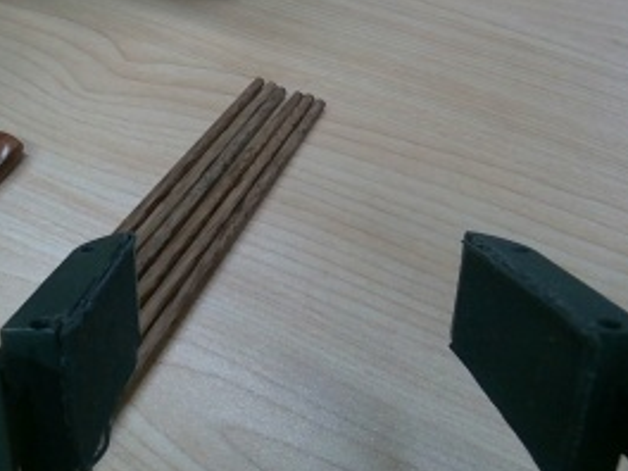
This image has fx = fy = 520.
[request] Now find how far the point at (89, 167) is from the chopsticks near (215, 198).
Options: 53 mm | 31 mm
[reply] 53 mm
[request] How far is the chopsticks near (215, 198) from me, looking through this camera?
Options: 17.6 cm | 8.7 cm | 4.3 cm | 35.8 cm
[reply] 17.6 cm
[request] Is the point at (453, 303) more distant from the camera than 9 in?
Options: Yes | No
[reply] No
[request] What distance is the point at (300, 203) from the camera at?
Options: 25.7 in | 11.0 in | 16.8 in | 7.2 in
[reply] 7.2 in
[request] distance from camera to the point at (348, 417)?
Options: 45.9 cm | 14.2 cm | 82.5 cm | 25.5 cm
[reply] 14.2 cm
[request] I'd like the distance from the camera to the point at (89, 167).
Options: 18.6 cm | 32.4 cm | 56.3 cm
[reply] 18.6 cm
